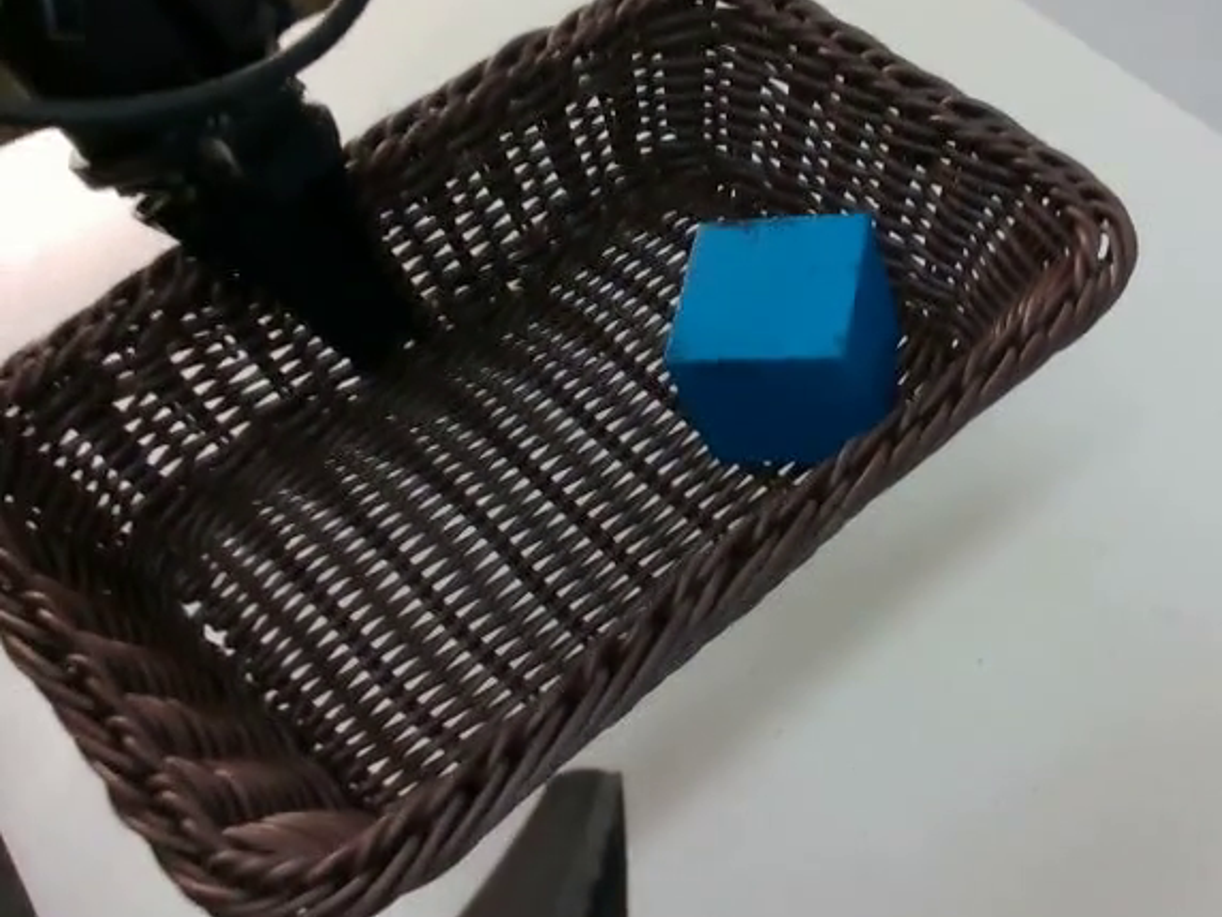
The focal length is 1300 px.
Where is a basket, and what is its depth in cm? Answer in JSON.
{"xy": [325, 608], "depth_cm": 39.9}
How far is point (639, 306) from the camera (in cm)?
45.1
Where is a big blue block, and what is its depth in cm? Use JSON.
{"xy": [780, 353], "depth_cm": 36.1}
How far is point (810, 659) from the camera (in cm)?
54.1
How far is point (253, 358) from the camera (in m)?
0.423
